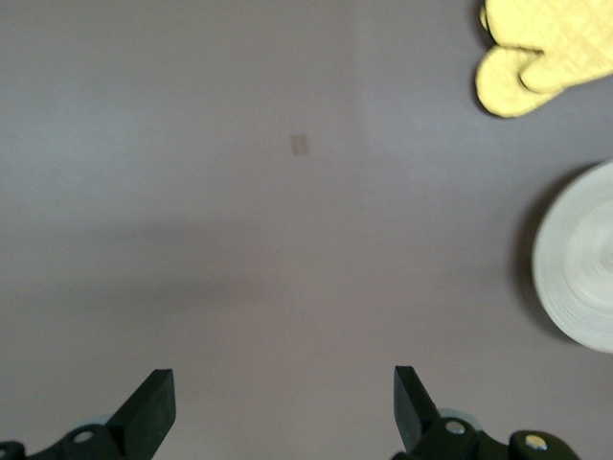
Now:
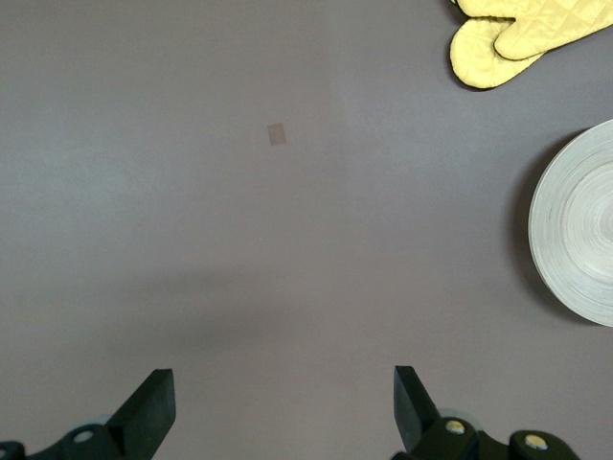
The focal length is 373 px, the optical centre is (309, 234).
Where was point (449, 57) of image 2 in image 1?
[475, 82]
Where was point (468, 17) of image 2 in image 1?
[498, 45]
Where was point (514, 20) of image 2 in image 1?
[543, 53]
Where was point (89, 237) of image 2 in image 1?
[107, 232]
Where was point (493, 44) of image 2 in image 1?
[520, 75]
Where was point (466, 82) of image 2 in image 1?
[489, 109]
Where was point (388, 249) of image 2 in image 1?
[399, 264]
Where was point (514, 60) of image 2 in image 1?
[538, 93]
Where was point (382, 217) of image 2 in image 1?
[396, 233]
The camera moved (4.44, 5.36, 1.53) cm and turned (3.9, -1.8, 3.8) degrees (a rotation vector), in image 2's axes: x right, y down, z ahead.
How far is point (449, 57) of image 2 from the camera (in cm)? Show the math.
In image 1: (475, 82)
Lens distortion: small
Without the rotation = (475, 82) rotated by (-3.9, 1.8, -3.8) degrees = (475, 98)
Disparity in y = 98 - 57 = 41 px
Pixels from centre = 98 - 234 = -136 px
Depth = (focal length × move down - pixels from centre × move ahead) / disparity = (373 × 5.36 - (-136) × 1.53) / 41 = (1999.28 - (-208.08)) / 41 = 2207.36 / 41 = 53.8 cm
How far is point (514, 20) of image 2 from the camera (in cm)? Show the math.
In image 1: (543, 53)
Lens distortion: small
Without the rotation = (543, 53) rotated by (-3.9, 1.8, -3.8) degrees = (540, 65)
Disparity in y = 65 - 20 = 45 px
Pixels from centre = 65 - 234 = -169 px
Depth = (focal length × move down - pixels from centre × move ahead) / disparity = (373 × 5.36 - (-169) × 1.53) / 45 = (1999.28 - (-258.57)) / 45 = 2257.85 / 45 = 50.2 cm
